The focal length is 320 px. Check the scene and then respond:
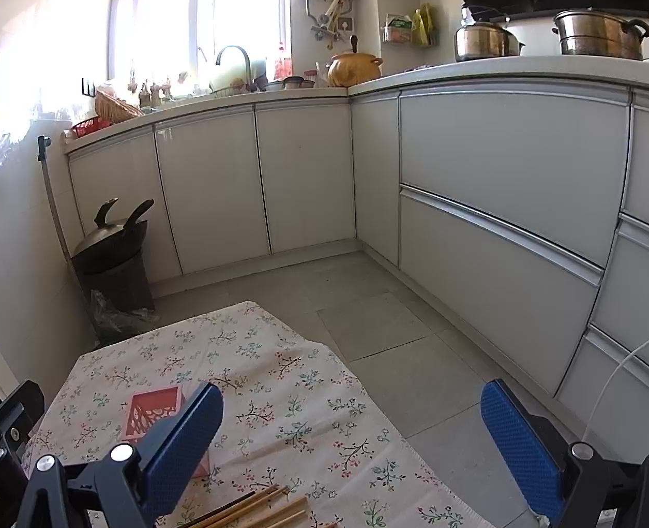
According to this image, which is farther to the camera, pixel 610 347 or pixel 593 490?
pixel 610 347

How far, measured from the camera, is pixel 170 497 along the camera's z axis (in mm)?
63

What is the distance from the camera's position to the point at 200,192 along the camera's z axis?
1183 mm

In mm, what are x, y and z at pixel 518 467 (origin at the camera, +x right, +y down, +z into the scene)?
(58, 60, 67)

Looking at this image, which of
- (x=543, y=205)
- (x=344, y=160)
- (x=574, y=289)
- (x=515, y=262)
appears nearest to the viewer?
(x=574, y=289)

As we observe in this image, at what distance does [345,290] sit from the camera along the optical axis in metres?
1.232

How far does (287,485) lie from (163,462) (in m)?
0.307

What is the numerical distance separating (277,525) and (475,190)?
0.759 meters

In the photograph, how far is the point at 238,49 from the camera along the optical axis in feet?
4.249

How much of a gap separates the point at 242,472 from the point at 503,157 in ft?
2.412

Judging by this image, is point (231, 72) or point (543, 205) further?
point (231, 72)

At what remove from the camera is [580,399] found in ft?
1.484

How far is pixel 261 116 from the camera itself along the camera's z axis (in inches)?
45.21

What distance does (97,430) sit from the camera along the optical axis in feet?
1.190

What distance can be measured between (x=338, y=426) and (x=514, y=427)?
34.2 cm

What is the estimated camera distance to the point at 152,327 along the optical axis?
1014 mm

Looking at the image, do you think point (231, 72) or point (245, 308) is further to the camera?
point (231, 72)

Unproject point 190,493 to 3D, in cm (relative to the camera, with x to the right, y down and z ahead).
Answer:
(-17.2, 26.9, 28.7)

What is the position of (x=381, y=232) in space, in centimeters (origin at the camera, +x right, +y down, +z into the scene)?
(22.3, -12.6, 123.3)

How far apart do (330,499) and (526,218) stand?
61.3 cm

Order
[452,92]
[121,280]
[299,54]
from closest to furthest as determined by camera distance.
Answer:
[452,92] < [121,280] < [299,54]

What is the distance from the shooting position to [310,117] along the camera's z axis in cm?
120.8

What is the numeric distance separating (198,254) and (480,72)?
119.2 cm
